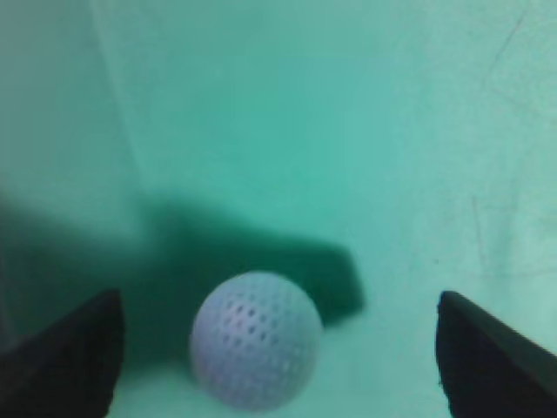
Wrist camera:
Query: Depth of the teal table cloth seen at (x=348, y=131) from the viewer in cm?
Result: 15.4 cm
Query: camera to the ball seen at (x=257, y=340) distance pls
In cm, please.
Result: 11.6 cm
Query: In this picture, how far from the camera is the spot at pixel (x=282, y=23) in cm?
Result: 15.6 cm
Query: From the camera, how far is the spot at pixel (x=390, y=91) in cm?
Result: 15.4 cm
Query: what depth is the spot at pixel (x=352, y=406) at
In cm, please.
Result: 15.1 cm
Query: Distance between the ball seen at (x=257, y=340) and the spot at pixel (x=390, y=91) please
In cm, please.
Result: 9.7 cm
